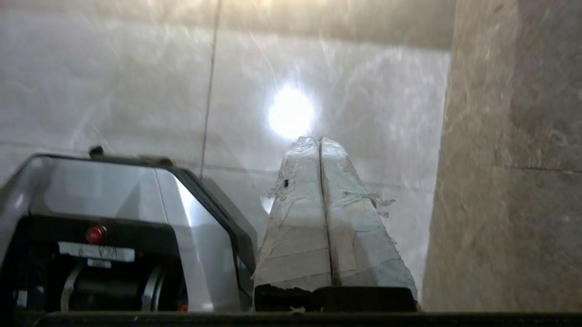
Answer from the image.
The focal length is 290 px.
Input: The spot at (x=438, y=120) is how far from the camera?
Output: The depth is 706 mm.
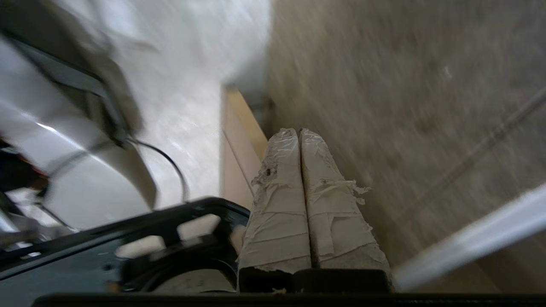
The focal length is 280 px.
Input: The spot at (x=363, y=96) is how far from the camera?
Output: The depth is 464 mm.
